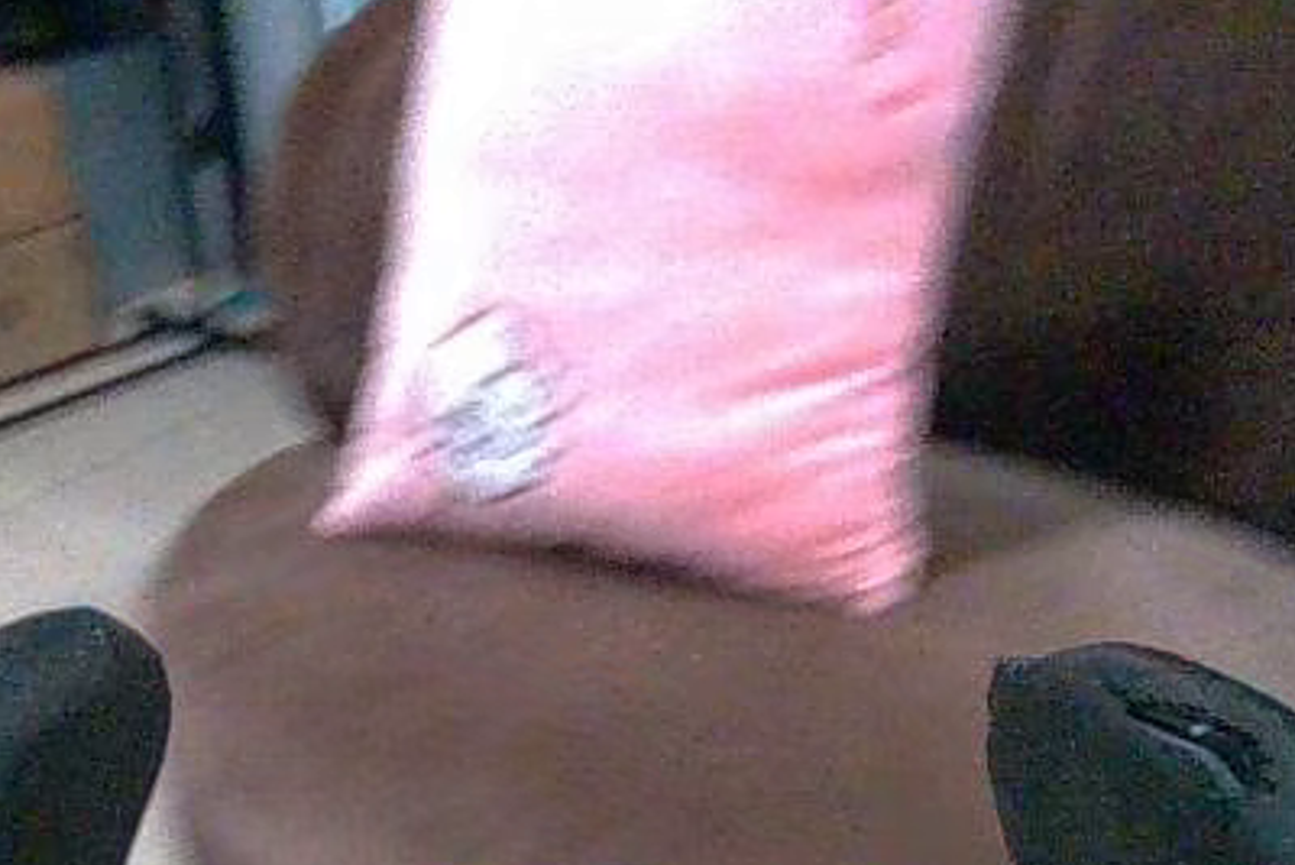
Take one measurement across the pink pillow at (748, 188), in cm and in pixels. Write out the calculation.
Physical size ≈ 25.3 cm
Endpoints: (406, 125), (954, 226)
Apparent size = √((954 - 406)² + (226 - 125)²) = 557 px
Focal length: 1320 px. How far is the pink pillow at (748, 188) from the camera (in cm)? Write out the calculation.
Depth = focal length × physical size / apparent size = 1320 × 25.3 / 557 = 60.0 cm
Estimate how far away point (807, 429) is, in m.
0.56
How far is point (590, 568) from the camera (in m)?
0.62
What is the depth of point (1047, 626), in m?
0.59
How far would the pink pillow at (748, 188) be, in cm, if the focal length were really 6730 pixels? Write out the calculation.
Depth = focal length × physical size / apparent size = 6730 × 25.3 / 557 = 305.7 cm
